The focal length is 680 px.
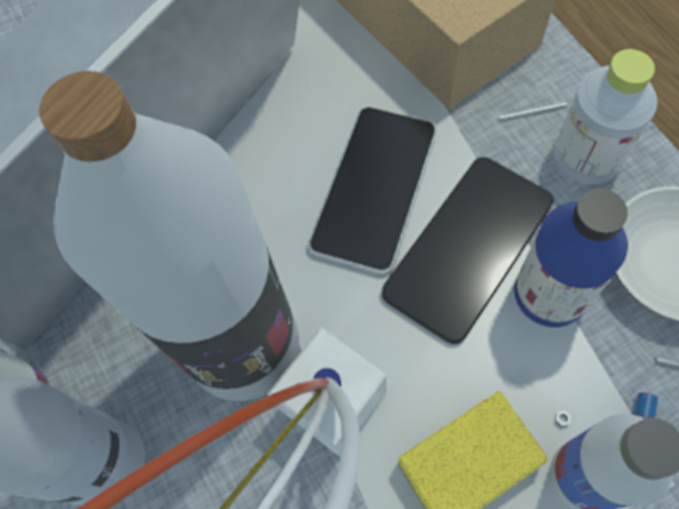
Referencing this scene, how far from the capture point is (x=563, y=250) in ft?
1.407

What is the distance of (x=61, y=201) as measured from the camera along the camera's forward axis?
0.295 metres

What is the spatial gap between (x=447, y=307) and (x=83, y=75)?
34.3 centimetres

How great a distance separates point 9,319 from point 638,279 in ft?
1.522

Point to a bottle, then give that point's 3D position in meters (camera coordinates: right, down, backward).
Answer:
(26, 437), at (-0.159, 0.093, -0.356)

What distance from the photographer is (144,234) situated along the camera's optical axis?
28.5 cm

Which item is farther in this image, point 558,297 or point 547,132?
point 547,132

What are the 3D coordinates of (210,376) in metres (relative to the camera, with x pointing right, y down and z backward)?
(-0.083, 0.078, -0.446)

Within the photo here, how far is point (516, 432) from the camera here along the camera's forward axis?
1.539 ft

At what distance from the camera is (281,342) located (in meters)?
0.466

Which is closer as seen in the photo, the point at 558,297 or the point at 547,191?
the point at 558,297

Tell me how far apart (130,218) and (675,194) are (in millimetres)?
440

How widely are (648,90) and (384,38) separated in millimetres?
247

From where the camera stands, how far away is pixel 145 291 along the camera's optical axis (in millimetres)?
304

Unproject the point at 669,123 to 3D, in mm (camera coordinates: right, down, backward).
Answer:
(660, -262, -1327)

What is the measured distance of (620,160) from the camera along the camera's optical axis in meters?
0.542

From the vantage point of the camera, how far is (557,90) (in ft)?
2.007
